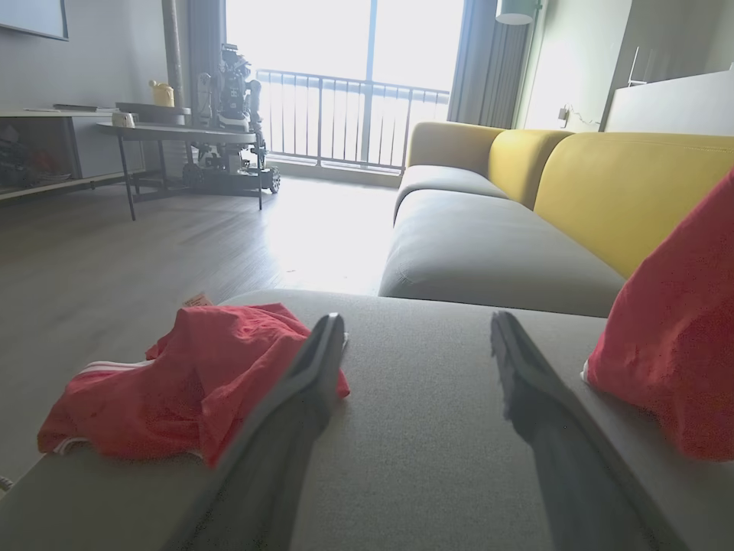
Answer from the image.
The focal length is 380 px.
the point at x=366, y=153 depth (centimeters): 353
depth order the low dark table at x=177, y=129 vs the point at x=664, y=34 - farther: low dark table at x=177, y=129
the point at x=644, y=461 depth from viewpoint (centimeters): 28
